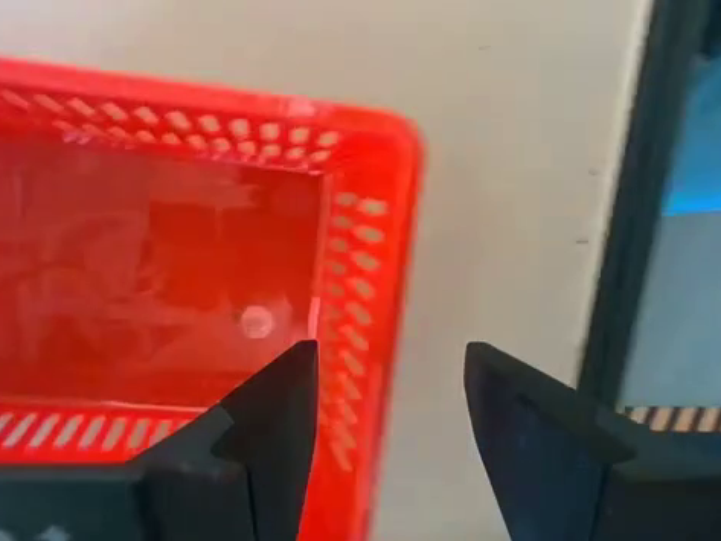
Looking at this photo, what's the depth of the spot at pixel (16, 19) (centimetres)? 15.7 cm
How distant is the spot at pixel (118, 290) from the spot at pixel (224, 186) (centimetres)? 5.5 cm
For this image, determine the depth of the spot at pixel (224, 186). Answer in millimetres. 178 mm
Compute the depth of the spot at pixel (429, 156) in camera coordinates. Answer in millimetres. 195 mm
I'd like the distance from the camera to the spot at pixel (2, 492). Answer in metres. 0.034 m
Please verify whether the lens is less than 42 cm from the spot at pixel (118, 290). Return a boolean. true
